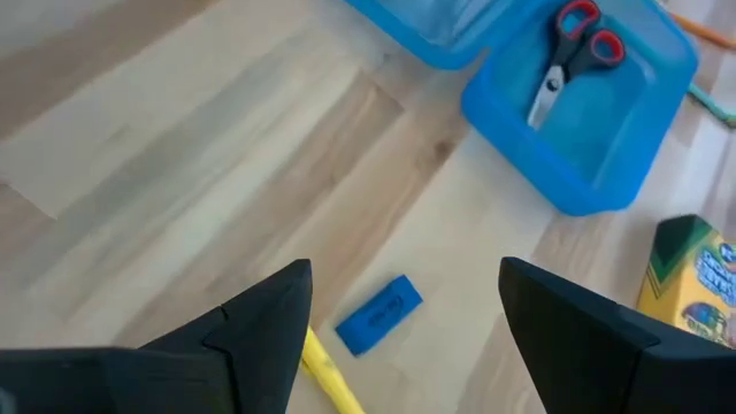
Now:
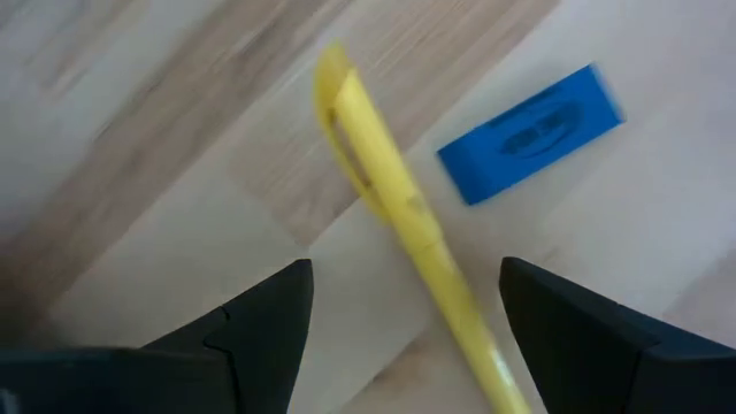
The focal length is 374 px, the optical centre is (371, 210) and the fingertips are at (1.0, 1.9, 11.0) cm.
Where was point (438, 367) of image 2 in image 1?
out of view
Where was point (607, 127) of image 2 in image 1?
[415, 306]
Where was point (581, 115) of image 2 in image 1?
[402, 301]
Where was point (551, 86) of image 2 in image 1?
[386, 286]
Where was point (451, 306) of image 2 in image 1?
out of view
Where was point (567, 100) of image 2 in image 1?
[395, 295]
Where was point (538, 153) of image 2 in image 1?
[386, 323]
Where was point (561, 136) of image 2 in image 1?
[395, 313]
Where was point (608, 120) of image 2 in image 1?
[415, 303]
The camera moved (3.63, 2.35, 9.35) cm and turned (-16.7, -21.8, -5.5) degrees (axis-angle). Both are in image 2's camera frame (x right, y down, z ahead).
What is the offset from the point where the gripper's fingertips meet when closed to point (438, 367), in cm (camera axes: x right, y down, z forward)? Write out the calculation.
In image 1: out of view, so can't triangulate
Depth ≈ 11.9 cm
Right of the camera = (x - centre x) × depth / focal length = (438 - 371) × 11.9 / 374 = 2.1 cm
Down from the camera = (y - centre y) × depth / focal length = (367 - 210) × 11.9 / 374 = 5.0 cm
From the fingertips = (right, down, depth) - fingertips = (2.1, 5.0, 11.9) - (1.0, 1.9, 11.0) = (1.1, 3.1, 0.9) cm
Would closing now pinch that exact spot? no
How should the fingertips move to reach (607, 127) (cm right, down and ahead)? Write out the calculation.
In image 1: (415, 306)
Lens distortion: small
Corrected for the turn = (415, 306) rotated by (16.7, 21.8, 5.5) degrees = (565, 210)
Parallax in y = 210 - 127 = 83 px
Pixels from centre = 210 - 210 = 0 px
Depth = (focal length × move down - pixels from centre × move ahead) / parallax = (374 × 2.35 - 0 × 9.35) / 83 = (878.9 - 0) / 83 = 878.9 / 83 = 10.6 cm
Right of the camera = (x - centre x) × depth / focal length = (607 - 371) × 10.6 / 374 = 6.7 cm
Down from the camera = (y - centre y) × depth / focal length = (127 - 210) × 10.6 / 374 = -2.4 cm
From the fingertips = (right, down, depth) - fingertips = (6.7, -2.4, 10.6) - (1.0, 1.9, 11.0) = (5.7, -4.3, -0.4) cm
Would closing now pinch that exact spot? no
